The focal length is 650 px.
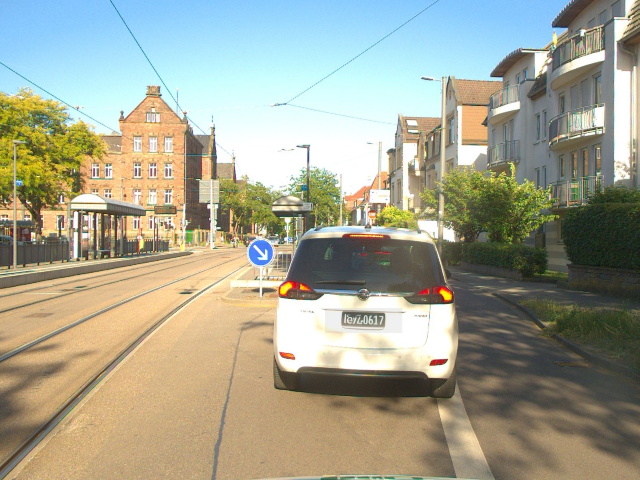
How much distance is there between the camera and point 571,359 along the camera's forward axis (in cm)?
889

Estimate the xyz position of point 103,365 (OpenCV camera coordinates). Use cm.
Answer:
(-261, 144, 789)

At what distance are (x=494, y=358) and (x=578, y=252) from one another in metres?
11.2

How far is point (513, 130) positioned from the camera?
36.0m

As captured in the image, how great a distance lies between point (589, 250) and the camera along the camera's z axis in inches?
701

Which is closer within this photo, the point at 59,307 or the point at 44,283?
the point at 59,307

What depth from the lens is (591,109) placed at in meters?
25.9

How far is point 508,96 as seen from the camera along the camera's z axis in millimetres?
39900

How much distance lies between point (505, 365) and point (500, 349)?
1.22 metres

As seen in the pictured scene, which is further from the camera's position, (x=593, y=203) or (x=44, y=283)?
(x=44, y=283)

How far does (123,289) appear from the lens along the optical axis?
62.9 feet

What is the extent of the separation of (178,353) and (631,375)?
5.67m

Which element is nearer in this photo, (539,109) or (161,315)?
(161,315)

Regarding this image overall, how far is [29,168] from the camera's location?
2000 inches

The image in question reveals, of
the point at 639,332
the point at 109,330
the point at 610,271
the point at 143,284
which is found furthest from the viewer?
the point at 143,284

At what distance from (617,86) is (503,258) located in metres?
7.68

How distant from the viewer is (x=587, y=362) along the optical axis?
8686mm

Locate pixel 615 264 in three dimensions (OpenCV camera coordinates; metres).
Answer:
(7.72, 0.61, 16.71)

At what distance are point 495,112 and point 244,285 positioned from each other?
24.1 meters

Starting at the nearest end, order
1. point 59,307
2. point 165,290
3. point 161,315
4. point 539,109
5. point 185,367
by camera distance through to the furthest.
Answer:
point 185,367 → point 161,315 → point 59,307 → point 165,290 → point 539,109

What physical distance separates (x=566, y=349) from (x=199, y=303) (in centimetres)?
829

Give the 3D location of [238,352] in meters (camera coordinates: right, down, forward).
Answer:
(-1.09, 1.44, 8.73)

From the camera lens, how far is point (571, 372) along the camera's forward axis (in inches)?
307
